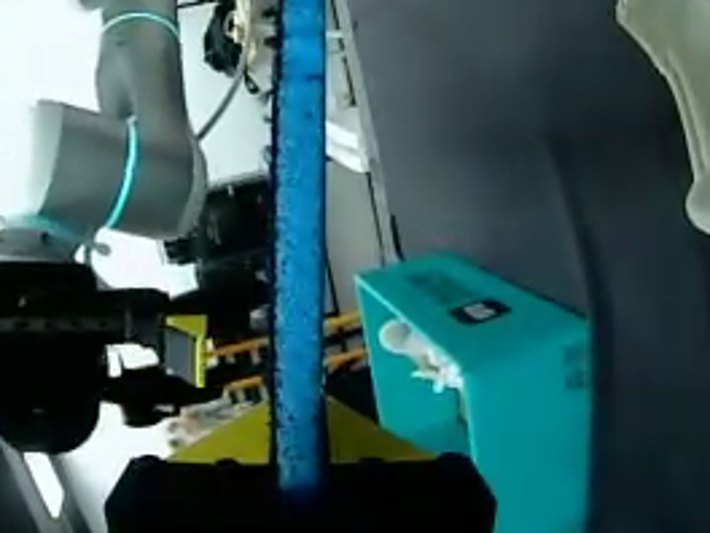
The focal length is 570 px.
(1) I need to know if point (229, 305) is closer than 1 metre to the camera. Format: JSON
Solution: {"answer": false}
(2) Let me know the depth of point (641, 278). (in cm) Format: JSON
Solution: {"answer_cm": 43.0}
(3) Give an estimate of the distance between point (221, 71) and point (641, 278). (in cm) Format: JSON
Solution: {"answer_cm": 292.2}
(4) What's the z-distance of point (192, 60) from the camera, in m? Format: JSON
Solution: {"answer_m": 2.978}
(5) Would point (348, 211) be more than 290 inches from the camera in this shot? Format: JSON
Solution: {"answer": false}
